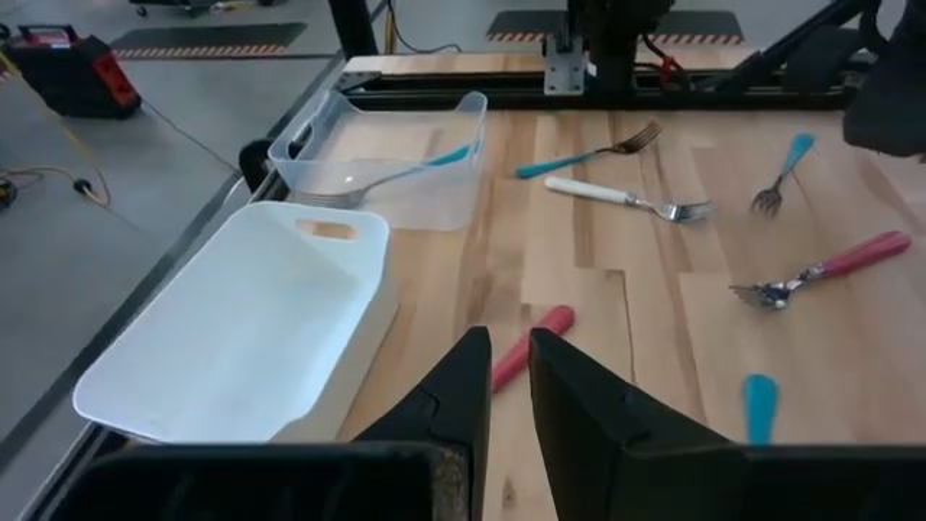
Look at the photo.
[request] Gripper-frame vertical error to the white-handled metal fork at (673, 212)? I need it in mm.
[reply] Down 50 millimetres
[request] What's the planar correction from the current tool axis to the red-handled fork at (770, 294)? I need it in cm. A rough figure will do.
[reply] Right 23 centimetres and down 9 centimetres
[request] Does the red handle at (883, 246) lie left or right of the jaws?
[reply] Right
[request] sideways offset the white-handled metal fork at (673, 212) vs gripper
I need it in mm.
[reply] Right 186 millimetres
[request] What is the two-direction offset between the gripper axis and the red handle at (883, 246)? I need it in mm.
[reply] Right 338 millimetres and down 63 millimetres
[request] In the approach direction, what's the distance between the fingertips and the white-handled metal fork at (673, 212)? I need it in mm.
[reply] 342 millimetres
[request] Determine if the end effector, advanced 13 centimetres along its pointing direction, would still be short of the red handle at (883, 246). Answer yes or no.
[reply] Yes
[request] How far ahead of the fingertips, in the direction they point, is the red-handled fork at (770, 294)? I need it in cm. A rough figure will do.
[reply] 25 centimetres
